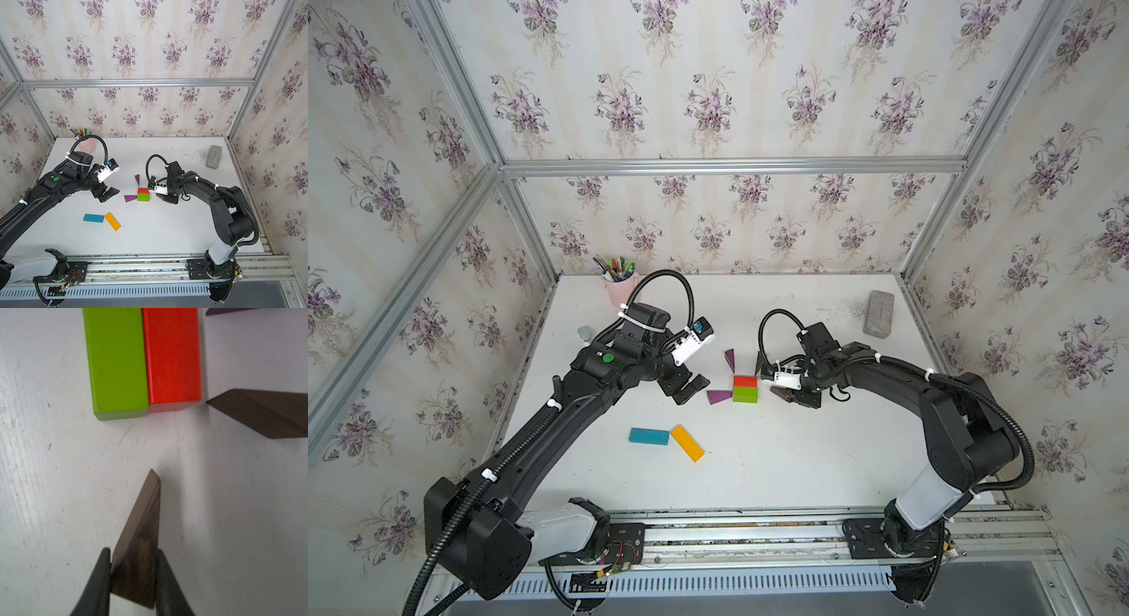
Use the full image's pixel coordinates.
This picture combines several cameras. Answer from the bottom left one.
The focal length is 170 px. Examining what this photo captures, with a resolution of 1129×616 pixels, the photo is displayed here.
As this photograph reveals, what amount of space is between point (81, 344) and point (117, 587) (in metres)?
0.14

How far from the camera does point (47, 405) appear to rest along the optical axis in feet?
0.35

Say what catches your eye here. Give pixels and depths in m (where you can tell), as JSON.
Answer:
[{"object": "purple wedge", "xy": [227, 309]}, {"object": "red block", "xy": [172, 357], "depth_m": 0.097}]

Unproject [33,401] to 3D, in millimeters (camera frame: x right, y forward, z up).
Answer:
(-80, 104, 38)

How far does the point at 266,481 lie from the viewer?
0.500ft

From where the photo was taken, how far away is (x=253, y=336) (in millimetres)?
140

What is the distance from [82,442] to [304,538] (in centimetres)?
19.6

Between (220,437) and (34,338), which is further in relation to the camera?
(220,437)

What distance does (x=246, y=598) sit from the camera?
0.16 metres

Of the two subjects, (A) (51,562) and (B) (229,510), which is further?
(B) (229,510)

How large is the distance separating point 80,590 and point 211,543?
0.346 feet

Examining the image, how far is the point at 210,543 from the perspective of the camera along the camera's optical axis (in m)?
0.14

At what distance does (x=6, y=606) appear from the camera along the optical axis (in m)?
0.11

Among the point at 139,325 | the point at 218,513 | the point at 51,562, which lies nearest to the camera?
the point at 139,325

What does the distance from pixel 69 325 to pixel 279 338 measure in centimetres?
15.4

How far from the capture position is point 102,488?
120 millimetres

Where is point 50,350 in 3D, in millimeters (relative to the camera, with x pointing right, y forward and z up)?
(-69, 104, 69)

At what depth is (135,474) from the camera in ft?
0.41
